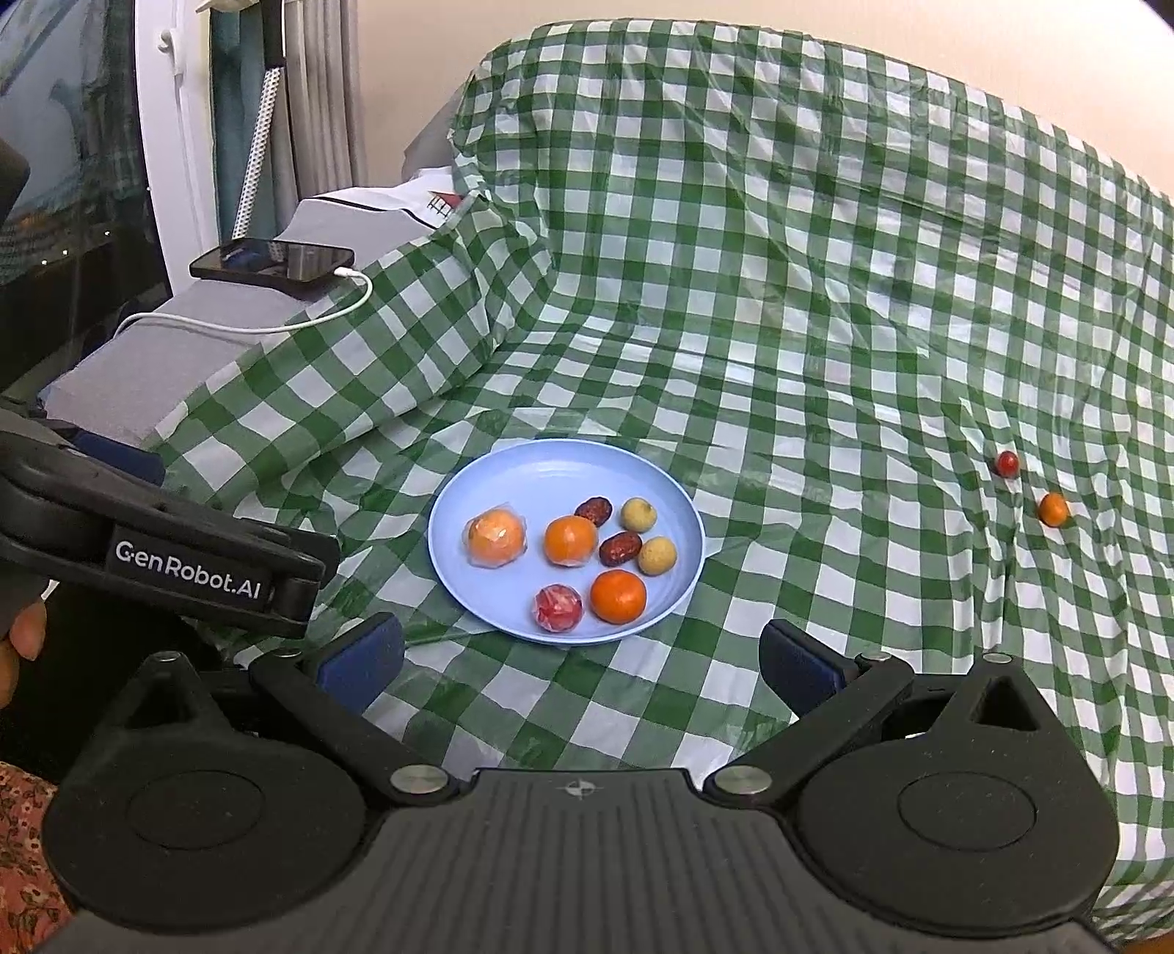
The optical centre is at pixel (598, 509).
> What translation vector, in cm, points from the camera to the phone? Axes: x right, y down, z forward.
(-25.7, -19.4, 39.7)
